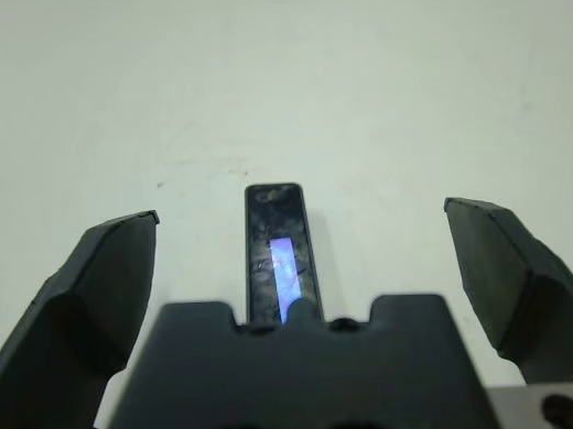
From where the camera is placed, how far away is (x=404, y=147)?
0.659 feet

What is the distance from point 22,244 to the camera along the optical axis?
15.2cm

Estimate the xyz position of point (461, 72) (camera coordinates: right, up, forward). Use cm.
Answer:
(14.5, 11.9, 26.6)

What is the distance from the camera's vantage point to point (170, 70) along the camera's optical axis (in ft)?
0.845

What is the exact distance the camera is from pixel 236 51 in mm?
281

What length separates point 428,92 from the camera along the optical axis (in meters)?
0.243

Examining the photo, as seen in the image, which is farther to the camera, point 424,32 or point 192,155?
point 424,32

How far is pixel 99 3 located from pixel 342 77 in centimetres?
27.0

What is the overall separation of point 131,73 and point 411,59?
0.225 metres

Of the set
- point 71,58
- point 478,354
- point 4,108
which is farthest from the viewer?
point 71,58

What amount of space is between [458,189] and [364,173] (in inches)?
2.11

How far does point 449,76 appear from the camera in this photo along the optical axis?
0.262 meters

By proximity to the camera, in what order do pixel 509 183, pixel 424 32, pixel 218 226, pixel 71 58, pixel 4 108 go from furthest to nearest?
pixel 424 32 > pixel 71 58 > pixel 4 108 > pixel 509 183 > pixel 218 226

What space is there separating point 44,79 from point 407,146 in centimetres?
25.8

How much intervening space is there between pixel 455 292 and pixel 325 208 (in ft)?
0.236

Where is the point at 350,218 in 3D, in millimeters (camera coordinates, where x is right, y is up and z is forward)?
(32, -2, 163)

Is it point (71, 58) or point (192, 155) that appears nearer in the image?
point (192, 155)

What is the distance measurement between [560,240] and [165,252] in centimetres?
19.1

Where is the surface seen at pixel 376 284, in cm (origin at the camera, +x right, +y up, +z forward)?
(3.9, -3.0, 13.8)

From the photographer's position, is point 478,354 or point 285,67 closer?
point 478,354

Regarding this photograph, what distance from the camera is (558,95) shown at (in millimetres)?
247

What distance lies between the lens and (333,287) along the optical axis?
137 millimetres

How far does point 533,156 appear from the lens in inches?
7.73
